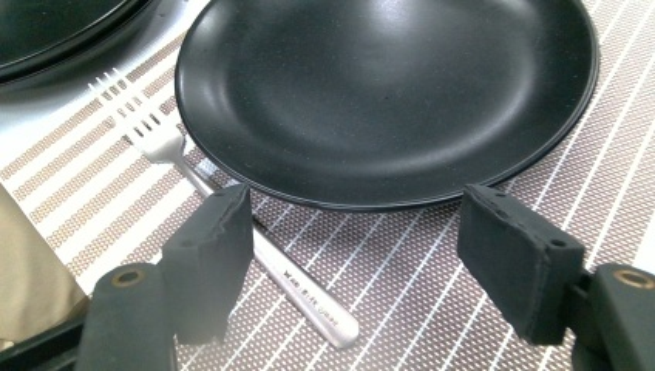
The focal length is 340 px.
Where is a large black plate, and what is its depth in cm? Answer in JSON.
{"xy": [362, 104], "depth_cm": 17.5}
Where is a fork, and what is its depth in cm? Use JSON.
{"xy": [155, 136], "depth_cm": 19.3}
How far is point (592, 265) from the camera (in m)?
0.130
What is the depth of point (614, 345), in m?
0.051
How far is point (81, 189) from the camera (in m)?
0.184
